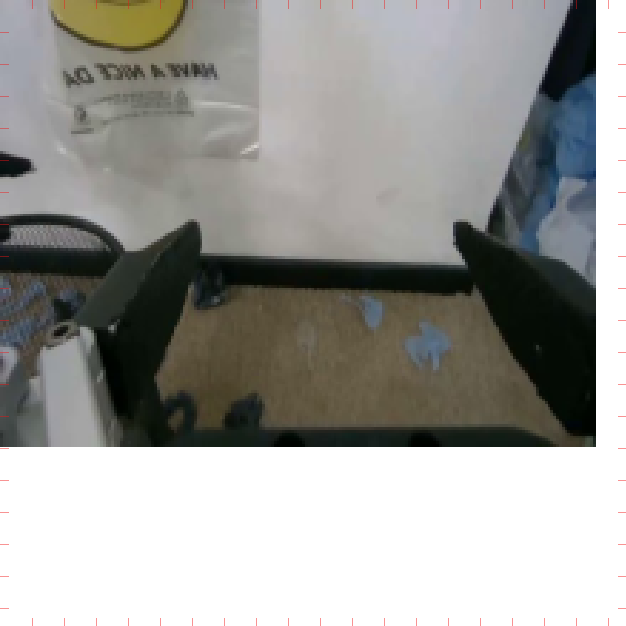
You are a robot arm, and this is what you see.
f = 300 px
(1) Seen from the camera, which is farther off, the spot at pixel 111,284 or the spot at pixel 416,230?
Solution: Of the two, the spot at pixel 111,284 and the spot at pixel 416,230, the farther is the spot at pixel 416,230.
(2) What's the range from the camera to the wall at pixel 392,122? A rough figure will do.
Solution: Along the camera's viewing axis, the wall at pixel 392,122 is 42 cm out.
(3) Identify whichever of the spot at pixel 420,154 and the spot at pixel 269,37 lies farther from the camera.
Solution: Looking at the spot at pixel 420,154 and the spot at pixel 269,37, the one further back is the spot at pixel 420,154.
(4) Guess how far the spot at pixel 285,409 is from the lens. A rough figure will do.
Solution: The camera is separated from the spot at pixel 285,409 by 43 cm.
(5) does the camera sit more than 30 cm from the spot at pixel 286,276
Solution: yes
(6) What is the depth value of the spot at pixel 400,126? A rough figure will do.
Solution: Judging by eye, the spot at pixel 400,126 is 42 cm from the camera.
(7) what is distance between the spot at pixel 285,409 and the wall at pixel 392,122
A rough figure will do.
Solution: Straight-line distance, the spot at pixel 285,409 to the wall at pixel 392,122: 34 cm.
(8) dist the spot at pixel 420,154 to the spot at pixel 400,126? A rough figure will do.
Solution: The spot at pixel 400,126 lies at a distance from the spot at pixel 420,154 of about 5 cm.
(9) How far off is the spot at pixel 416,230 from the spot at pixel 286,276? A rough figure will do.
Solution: The Euclidean distance from the spot at pixel 286,276 to the spot at pixel 416,230 measures 24 cm.
